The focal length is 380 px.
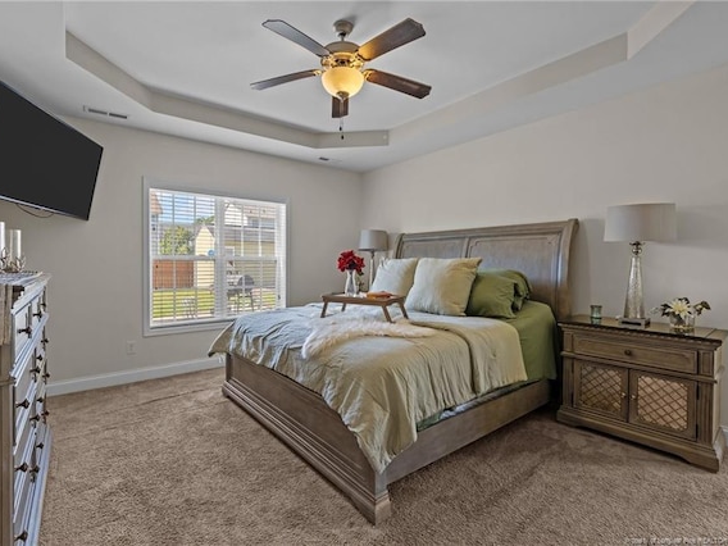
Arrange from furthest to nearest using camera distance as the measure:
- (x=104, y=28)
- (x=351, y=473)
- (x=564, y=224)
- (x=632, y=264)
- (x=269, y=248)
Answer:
(x=269, y=248), (x=564, y=224), (x=632, y=264), (x=104, y=28), (x=351, y=473)

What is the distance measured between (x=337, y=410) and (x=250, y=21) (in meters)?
2.39

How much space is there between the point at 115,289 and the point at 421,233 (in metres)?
3.39

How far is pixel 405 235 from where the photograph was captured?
4.85 metres

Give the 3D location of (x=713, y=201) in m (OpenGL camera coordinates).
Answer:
(2.41, 0.49, -2.67)

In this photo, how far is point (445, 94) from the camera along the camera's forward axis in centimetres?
340

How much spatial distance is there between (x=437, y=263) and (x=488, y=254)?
2.40 feet

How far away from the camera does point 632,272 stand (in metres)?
2.82

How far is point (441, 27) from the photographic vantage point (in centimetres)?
244

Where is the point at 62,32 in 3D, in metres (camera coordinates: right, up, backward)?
(-1.76, 1.40, -2.14)

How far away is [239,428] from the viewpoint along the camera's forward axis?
8.96 feet

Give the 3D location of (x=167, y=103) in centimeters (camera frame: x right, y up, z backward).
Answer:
(-179, 154, -335)

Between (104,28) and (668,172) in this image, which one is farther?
(668,172)

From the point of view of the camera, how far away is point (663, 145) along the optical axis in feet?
9.50

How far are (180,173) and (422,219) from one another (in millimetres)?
2860

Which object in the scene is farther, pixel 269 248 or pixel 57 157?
pixel 269 248

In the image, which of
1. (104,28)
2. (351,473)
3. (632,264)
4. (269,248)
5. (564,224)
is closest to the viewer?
(351,473)

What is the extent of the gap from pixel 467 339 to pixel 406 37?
5.83 feet

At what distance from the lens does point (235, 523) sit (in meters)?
1.77

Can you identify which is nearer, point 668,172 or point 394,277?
point 668,172

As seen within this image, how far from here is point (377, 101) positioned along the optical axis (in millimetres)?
3515

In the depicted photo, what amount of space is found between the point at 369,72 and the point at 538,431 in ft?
9.09

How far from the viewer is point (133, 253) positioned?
3.79 meters
